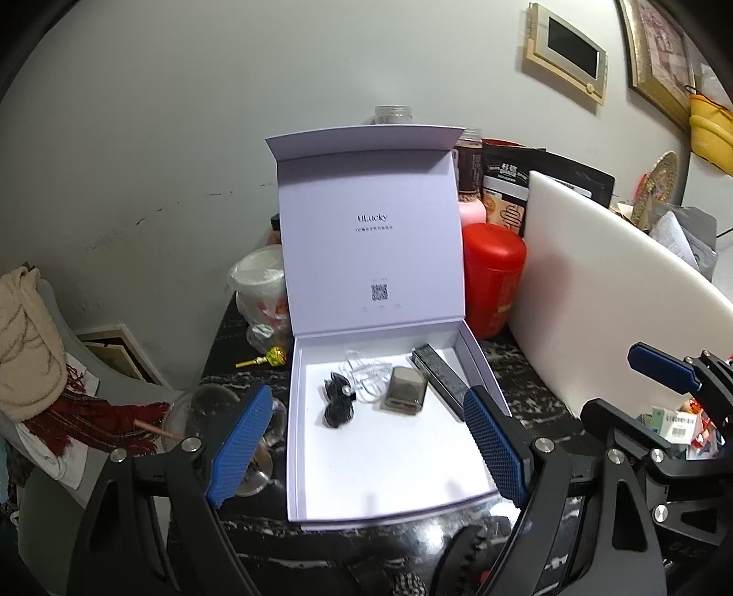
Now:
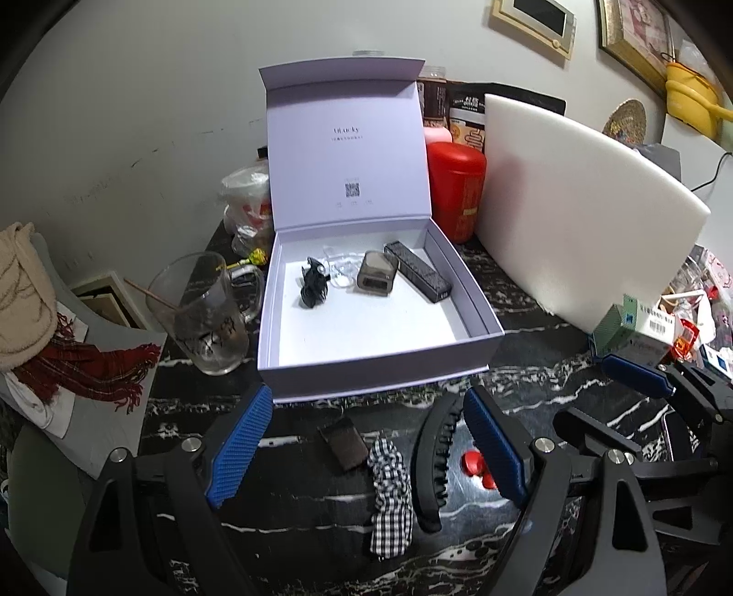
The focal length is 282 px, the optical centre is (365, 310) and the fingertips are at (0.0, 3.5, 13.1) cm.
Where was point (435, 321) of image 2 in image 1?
[464, 443]
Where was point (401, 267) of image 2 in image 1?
[431, 379]
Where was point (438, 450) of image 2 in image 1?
[457, 577]
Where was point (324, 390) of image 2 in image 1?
[352, 523]
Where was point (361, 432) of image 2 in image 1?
[386, 559]
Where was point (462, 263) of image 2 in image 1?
[492, 376]
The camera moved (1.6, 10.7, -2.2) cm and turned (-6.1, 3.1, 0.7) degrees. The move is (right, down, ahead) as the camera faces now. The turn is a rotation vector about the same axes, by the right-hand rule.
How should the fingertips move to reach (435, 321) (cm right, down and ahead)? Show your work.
In image 1: (464, 443)
Lens distortion: too large to triangulate
Depth by eye ≈ 32.4 cm
Right of the camera ≈ 8.2 cm
Down from the camera ≈ 1.3 cm
From the fingertips = (right, down, depth) - fingertips = (8.2, 1.3, 32.4) - (0.0, 3.5, 13.1) = (8.2, -2.2, 19.3) cm
If I closed now, would that point be between the fingertips? no
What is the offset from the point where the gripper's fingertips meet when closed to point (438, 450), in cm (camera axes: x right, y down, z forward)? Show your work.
In image 1: (457, 577)
Lens distortion: too large to triangulate
Depth by eye ≈ 20.8 cm
Right of the camera ≈ 6.1 cm
Down from the camera ≈ 11.7 cm
From the fingertips = (right, down, depth) - fingertips = (6.1, 11.7, 20.8) - (0.0, 3.5, 13.1) = (6.1, 8.2, 7.7) cm
If I closed now, would that point be between the fingertips? no
